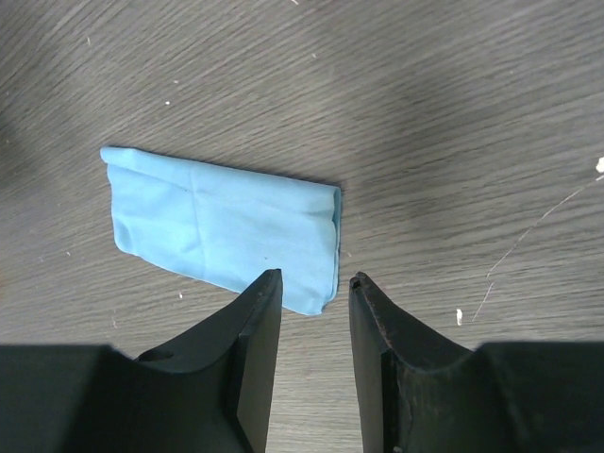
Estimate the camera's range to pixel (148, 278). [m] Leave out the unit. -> 0.255
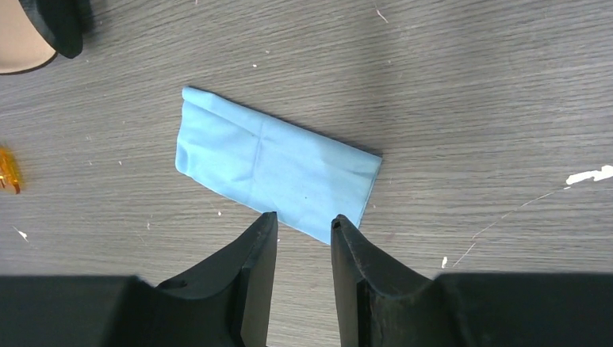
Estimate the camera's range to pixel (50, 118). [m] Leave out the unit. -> 0.286
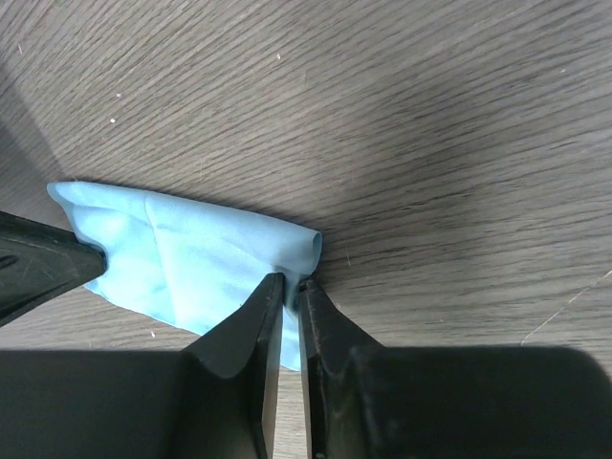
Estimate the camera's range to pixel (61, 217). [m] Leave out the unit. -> 0.204
